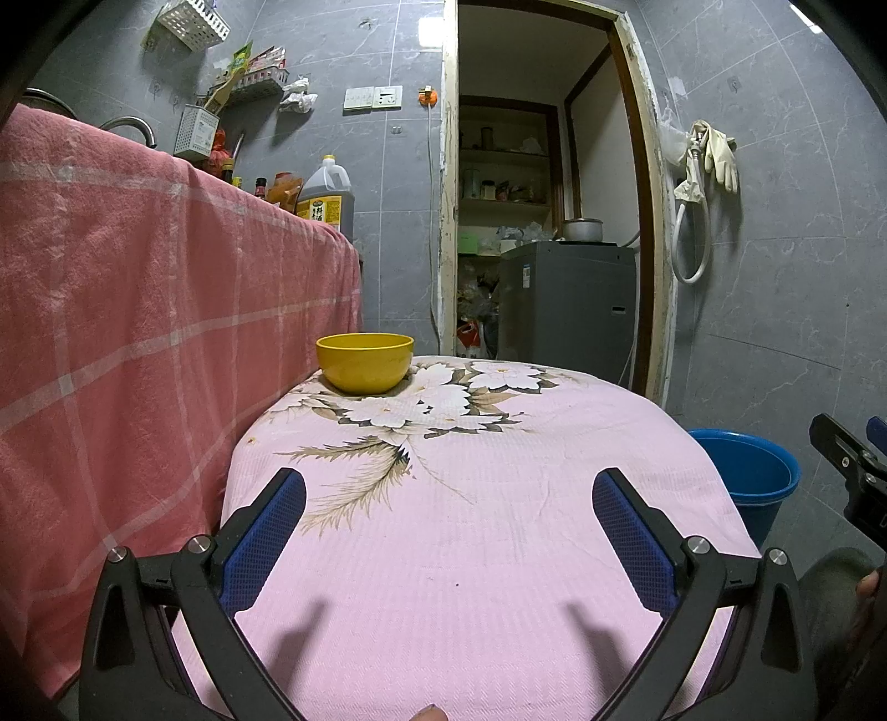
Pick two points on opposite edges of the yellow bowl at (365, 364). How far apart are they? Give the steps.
Real span ≈ 12.0 cm
Edges: (319, 364), (409, 364)
Apparent span = 409 − 319 = 90 px
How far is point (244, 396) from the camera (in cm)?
31.1
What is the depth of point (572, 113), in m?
1.642
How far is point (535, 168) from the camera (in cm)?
194.4
